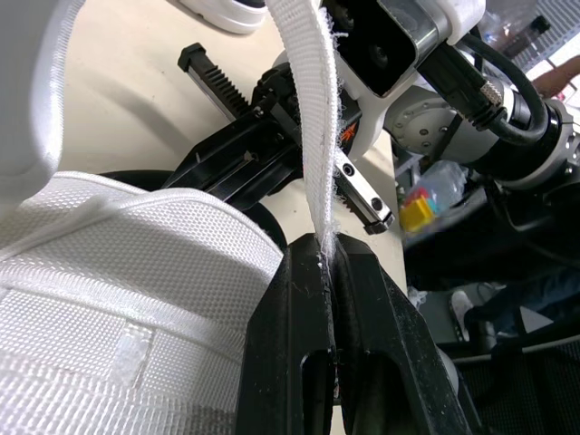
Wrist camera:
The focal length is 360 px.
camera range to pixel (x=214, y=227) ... 11 cm
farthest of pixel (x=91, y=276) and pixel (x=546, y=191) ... pixel (x=546, y=191)
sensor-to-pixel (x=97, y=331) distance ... 8 cm
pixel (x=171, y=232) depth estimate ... 10 cm
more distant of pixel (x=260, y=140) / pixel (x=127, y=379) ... pixel (x=260, y=140)
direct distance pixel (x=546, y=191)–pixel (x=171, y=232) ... 27 cm
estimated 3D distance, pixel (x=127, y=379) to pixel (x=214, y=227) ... 5 cm
